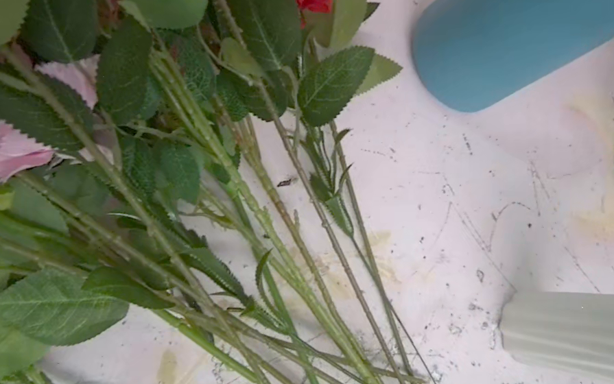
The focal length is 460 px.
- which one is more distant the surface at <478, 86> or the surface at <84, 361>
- The surface at <478, 86>.
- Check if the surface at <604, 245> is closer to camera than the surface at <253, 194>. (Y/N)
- N.
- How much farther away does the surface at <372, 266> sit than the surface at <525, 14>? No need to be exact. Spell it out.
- Seven centimetres.
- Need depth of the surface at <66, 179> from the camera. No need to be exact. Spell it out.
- Twenty-six centimetres.
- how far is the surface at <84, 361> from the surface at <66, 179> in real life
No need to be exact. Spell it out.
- Ten centimetres.
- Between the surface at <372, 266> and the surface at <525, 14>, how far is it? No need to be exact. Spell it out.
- Twenty centimetres.
